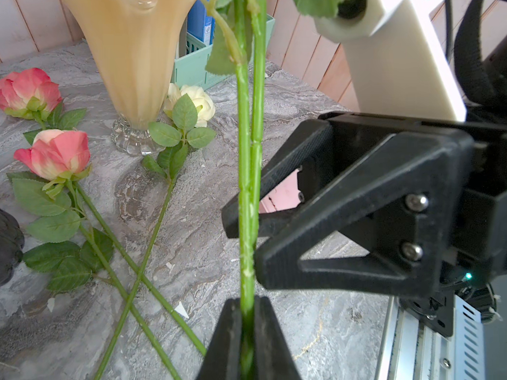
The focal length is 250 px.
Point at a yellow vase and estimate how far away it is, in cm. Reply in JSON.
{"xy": [130, 3], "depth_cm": 20.9}
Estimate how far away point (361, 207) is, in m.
0.091
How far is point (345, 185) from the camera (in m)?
0.094
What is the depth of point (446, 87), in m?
0.103
